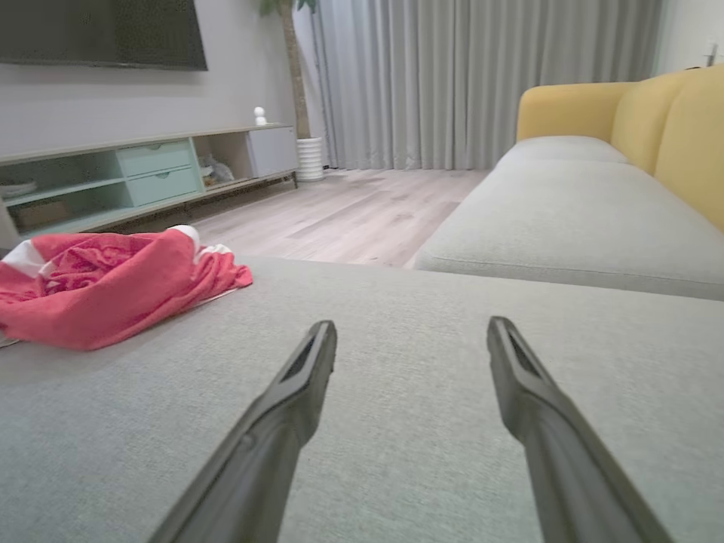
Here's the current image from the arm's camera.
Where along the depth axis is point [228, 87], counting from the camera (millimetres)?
The depth is 3040 mm.
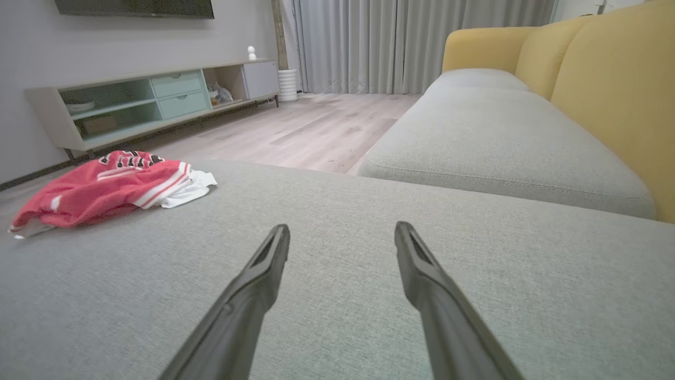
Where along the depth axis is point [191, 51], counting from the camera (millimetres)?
The depth is 2345 mm.
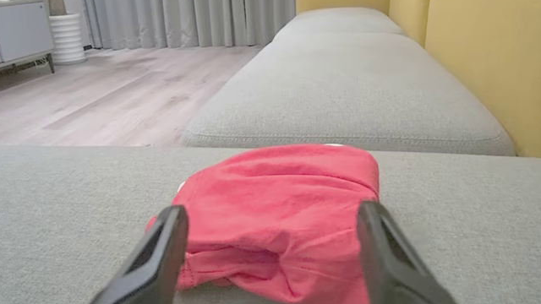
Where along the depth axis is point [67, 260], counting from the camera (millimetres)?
The depth is 301 mm.
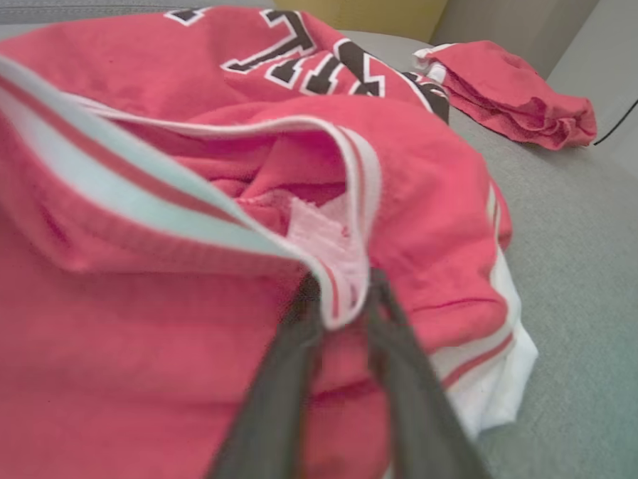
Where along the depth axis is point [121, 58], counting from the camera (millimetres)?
The depth is 124 mm.
